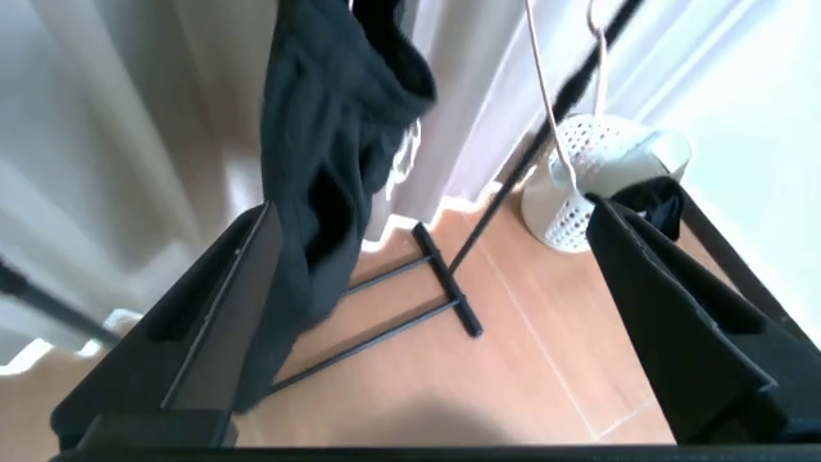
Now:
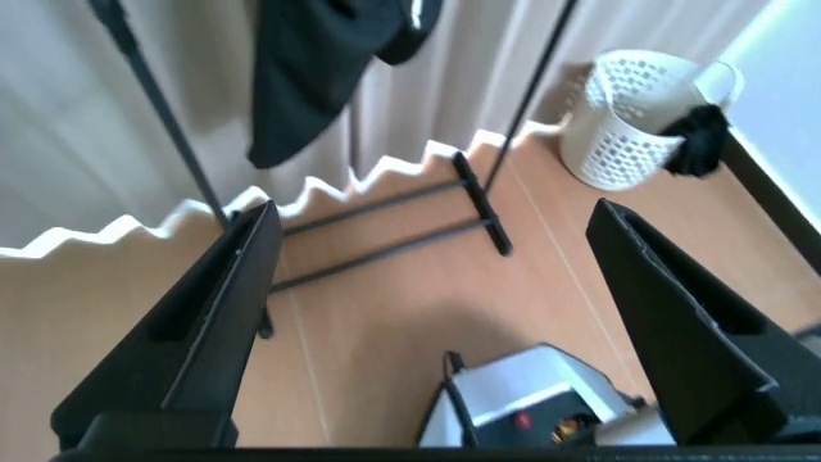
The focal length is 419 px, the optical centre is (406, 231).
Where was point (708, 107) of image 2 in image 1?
[664, 178]
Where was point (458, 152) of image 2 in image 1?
[419, 223]
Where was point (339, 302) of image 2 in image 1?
[303, 413]
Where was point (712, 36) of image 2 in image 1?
[661, 97]
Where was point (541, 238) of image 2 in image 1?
[510, 312]
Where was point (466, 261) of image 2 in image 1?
[436, 348]
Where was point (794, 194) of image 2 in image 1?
[741, 246]
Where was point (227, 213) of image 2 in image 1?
hidden
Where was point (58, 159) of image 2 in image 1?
out of view
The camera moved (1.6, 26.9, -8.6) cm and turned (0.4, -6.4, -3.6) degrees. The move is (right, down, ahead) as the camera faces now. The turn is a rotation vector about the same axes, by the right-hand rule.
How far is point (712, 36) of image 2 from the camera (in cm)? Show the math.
Match in image 1: (661, 97)
Lens distortion: small
Without the rotation = (661, 97) rotated by (-0.4, 6.4, 3.6) degrees = (738, 109)
Shift in y = 109 - 36 = 73 px
Pixels from centre = 109 - 231 = -122 px
Depth = (focal length * move down - pixels from centre * move ahead) / shift = (419 * 26.9 - (-122) * (-8.6)) / 73 = (11271.1 - 1049.2) / 73 = 10221.9 / 73 = 140.0 cm
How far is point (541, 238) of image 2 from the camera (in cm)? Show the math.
Match in image 1: (510, 312)
Lens distortion: small
Without the rotation = (510, 312) rotated by (-0.4, 6.4, 3.6) degrees = (556, 326)
Shift in y = 326 - 238 = 88 px
Pixels from centre = 326 - 231 = 95 px
Depth = (focal length * move down - pixels from centre * move ahead) / shift = (419 * 26.9 - 95 * (-8.6)) / 88 = (11271.1 - (-817)) / 88 = 12088.1 / 88 = 137.4 cm
